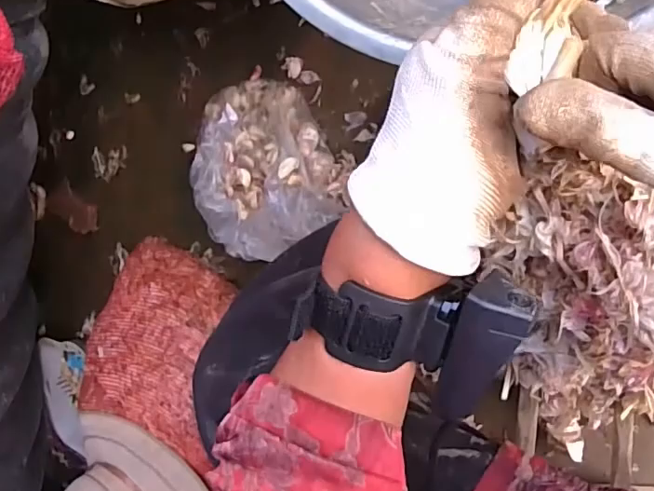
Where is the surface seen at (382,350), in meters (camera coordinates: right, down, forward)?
(0.023, 0.044, 0.241)

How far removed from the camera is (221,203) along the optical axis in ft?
2.612

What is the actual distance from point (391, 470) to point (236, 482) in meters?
0.077

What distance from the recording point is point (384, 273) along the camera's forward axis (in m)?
0.232

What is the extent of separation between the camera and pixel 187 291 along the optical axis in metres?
0.773

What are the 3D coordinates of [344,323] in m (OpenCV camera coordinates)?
(0.007, 0.033, 0.242)

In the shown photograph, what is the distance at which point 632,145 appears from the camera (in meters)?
0.169

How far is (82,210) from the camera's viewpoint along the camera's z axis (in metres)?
0.966

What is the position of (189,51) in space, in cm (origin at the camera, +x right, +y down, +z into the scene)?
(-21.5, -27.6, 79.2)

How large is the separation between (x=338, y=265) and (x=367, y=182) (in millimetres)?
41

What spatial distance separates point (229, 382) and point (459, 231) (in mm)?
170

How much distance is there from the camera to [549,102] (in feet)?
0.583

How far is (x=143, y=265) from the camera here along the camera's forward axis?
2.683ft

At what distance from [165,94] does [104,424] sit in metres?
0.479

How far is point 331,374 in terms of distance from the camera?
0.253 m

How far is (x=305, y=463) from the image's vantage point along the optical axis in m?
0.256

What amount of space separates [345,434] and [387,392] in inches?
1.12
